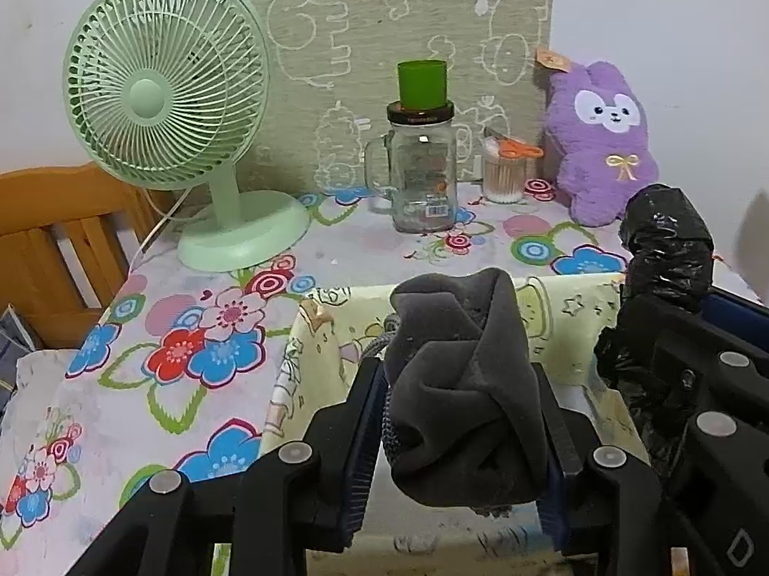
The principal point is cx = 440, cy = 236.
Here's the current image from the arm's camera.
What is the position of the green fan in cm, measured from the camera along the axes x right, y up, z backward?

(-23.3, 15.3, -28.7)

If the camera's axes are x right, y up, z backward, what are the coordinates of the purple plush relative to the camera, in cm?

(17.9, 16.6, -49.4)

